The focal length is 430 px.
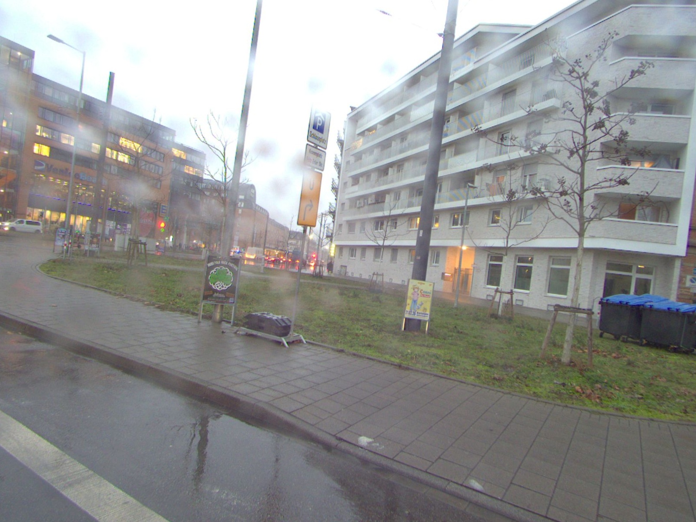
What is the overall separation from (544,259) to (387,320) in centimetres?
1936

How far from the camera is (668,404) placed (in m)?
6.17

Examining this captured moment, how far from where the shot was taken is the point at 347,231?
5584 centimetres

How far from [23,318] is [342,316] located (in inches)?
276

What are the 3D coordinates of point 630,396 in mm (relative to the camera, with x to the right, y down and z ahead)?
(4261, 1969, 6396)

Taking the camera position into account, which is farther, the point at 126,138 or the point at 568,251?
the point at 568,251

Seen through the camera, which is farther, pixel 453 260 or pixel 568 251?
pixel 453 260

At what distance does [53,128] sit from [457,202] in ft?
263

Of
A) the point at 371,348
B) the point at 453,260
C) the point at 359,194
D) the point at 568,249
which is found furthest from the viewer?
the point at 359,194

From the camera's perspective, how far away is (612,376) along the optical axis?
7018 mm

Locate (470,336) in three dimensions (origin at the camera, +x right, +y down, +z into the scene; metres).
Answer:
(2.98, 1.79, 10.42)

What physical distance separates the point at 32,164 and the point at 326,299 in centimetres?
8523

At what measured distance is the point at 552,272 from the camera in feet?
89.4

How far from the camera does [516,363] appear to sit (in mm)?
7716

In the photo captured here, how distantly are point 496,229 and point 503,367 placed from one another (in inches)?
992

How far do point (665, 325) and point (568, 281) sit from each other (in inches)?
635

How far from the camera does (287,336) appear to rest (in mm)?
7359

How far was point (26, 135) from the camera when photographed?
7655 centimetres

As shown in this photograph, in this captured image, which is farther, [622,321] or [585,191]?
[622,321]

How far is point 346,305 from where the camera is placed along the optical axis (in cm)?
1444

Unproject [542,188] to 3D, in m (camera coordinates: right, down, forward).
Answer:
(3.07, -1.10, 6.80)

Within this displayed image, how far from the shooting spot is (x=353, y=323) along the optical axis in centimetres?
1033

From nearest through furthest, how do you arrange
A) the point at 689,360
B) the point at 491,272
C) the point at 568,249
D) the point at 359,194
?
the point at 689,360, the point at 568,249, the point at 491,272, the point at 359,194
